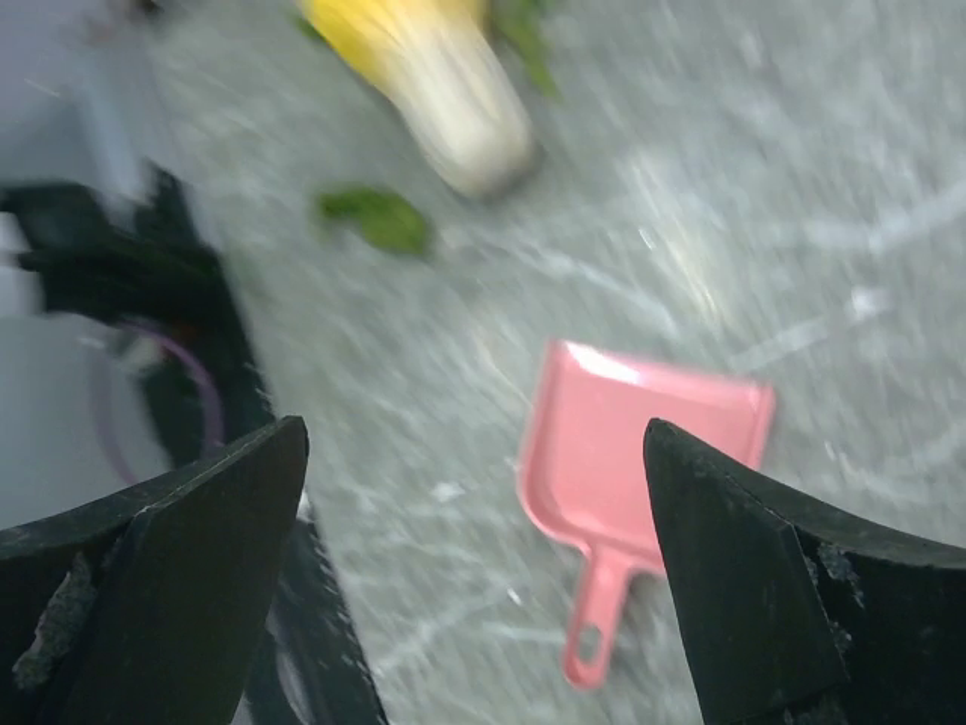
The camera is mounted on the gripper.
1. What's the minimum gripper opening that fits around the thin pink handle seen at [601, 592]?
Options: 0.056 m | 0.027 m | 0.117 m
0.027 m
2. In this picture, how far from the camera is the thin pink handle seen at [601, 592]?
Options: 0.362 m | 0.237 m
0.362 m
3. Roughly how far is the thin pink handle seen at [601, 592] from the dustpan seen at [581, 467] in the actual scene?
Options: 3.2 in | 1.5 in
3.2 in
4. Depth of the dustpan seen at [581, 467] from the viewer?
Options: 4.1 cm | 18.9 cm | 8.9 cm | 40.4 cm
40.4 cm
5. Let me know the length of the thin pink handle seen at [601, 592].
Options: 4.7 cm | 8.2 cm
8.2 cm
